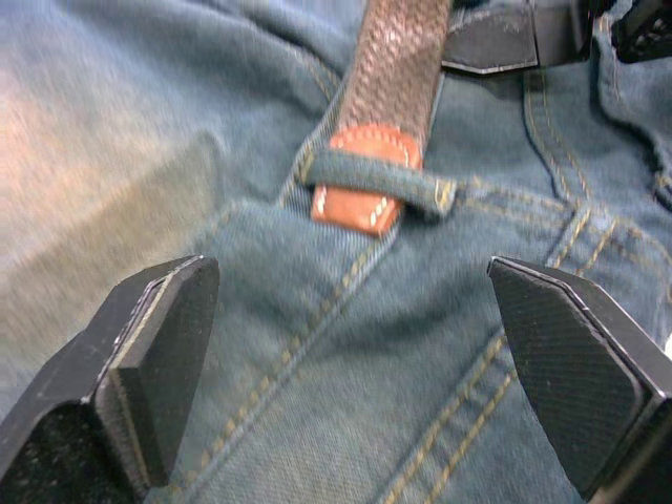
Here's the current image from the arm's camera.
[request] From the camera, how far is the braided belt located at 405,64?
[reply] 15.6 cm
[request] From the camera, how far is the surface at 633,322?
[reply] 6.8 cm
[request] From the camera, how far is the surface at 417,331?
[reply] 12.0 cm
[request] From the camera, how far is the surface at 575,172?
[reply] 15.7 cm
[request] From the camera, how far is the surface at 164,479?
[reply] 6.8 cm
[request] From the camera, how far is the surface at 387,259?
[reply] 12.7 cm
